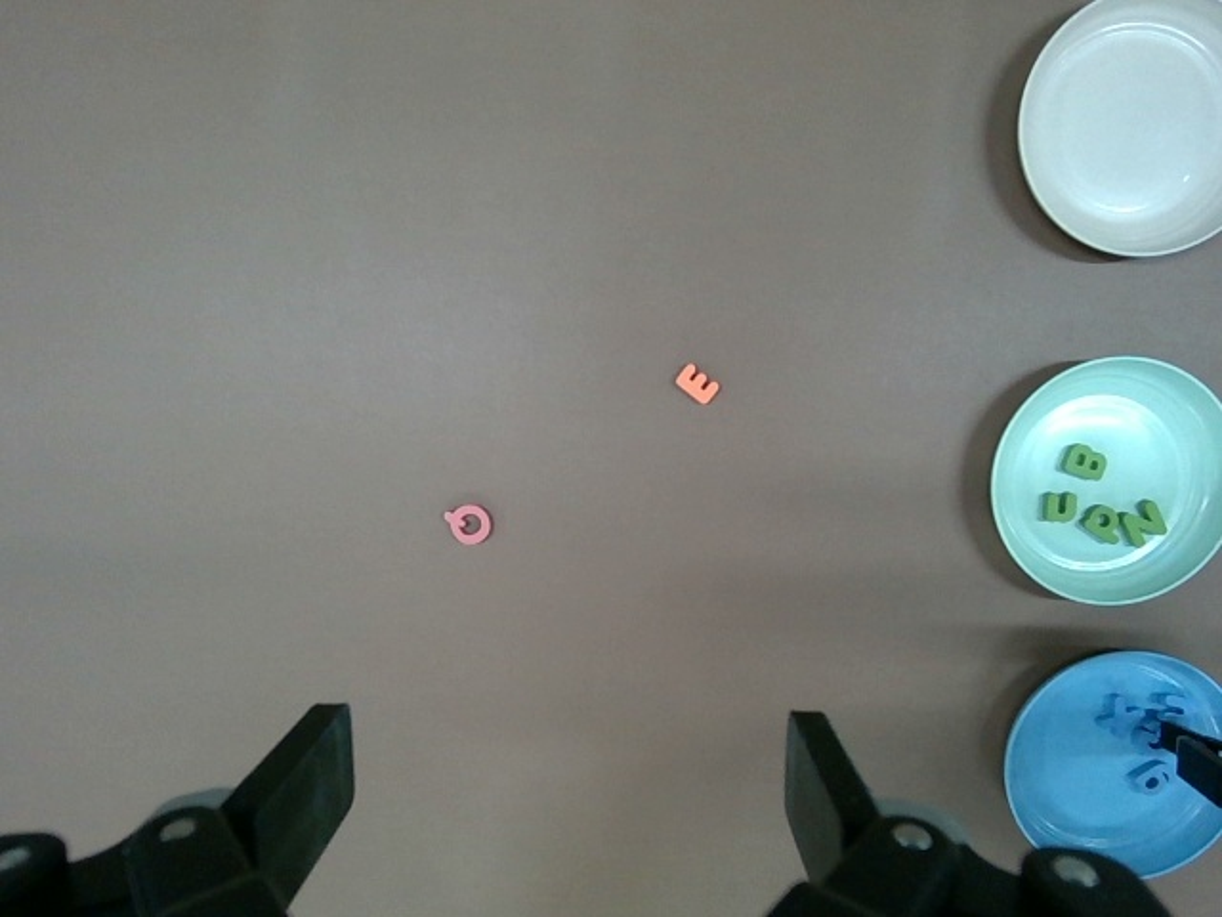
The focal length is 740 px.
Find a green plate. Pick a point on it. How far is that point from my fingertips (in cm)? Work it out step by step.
Where the fingertips would meet: at (570, 746), depth ≈ 16.4 cm
Green plate: at (1135, 411), depth ≈ 59.2 cm
Ahead = object depth - fingertip depth = 59.2 - 16.4 = 42.8 cm
Right of the fingertips ≈ 42.8 cm
Down from the fingertips ≈ -10.7 cm
Total distance = sqrt(ahead^2 + right^2 + down^2) = sqrt(42.8^2 + 42.8^2 + (-10.7)^2) = 61.5 cm
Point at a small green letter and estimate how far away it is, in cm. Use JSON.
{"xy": [1083, 463], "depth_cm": 59.2}
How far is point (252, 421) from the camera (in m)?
0.61
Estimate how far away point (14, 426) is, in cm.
60.8
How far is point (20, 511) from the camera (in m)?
0.61
